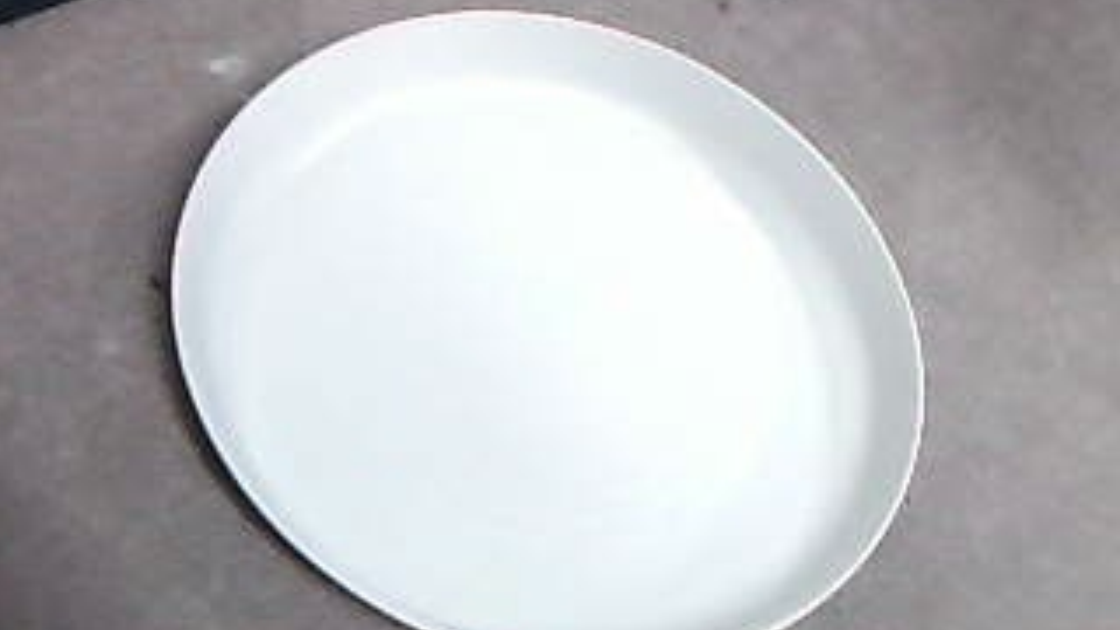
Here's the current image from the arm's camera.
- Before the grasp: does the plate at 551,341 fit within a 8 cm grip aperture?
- no
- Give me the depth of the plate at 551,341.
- Maybe 15.7 in.
